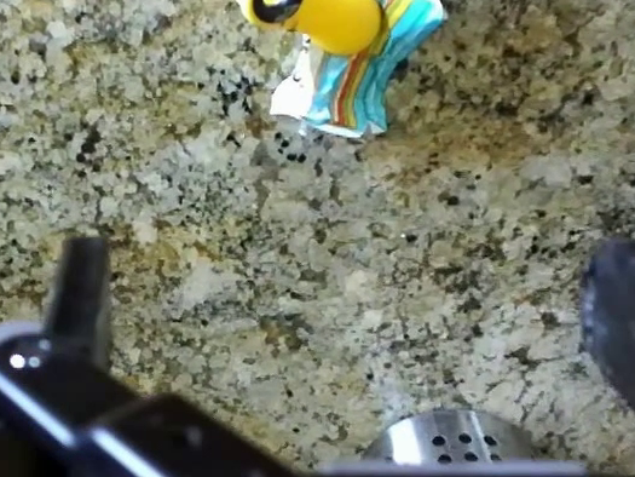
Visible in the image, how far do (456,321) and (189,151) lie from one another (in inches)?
7.49

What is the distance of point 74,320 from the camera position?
0.124 meters

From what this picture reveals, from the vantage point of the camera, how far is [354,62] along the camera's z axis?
1.417 feet

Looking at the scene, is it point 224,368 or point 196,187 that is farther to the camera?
point 224,368

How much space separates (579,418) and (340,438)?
148 mm

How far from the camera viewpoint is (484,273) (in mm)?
524

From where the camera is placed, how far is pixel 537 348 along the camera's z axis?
55.6cm

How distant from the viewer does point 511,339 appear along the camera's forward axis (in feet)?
1.807

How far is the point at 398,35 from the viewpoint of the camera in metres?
0.425

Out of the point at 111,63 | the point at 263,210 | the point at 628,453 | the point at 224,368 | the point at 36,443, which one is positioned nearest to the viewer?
the point at 36,443

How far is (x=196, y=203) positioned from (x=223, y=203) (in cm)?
1.5

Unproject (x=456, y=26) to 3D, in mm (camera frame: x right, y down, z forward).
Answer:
(67, -105, 447)

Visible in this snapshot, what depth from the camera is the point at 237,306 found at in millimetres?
522

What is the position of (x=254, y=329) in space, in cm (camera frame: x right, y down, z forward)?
(-3.8, 5.4, 53.1)

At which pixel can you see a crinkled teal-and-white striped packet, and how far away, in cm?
(358, 88), 44.4 cm

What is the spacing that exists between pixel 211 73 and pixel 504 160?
0.535 ft

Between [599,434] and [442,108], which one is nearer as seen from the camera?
[442,108]

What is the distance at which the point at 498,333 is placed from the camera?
548 millimetres
